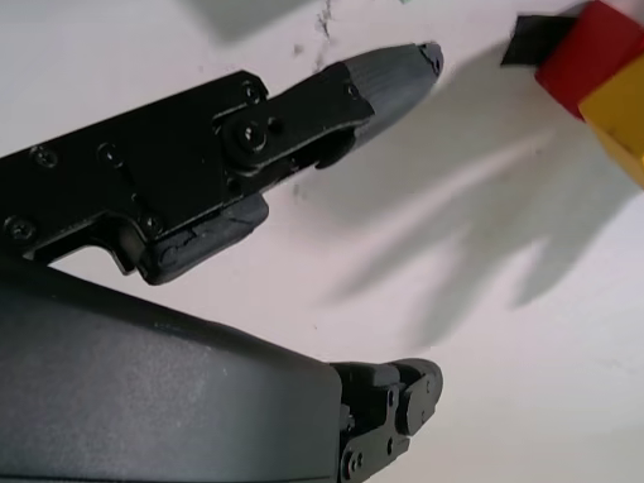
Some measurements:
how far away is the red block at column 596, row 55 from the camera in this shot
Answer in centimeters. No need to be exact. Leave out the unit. 26
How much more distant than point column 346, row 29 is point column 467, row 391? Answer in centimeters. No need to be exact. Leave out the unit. 32
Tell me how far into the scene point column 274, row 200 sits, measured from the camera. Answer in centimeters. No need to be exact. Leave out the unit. 33
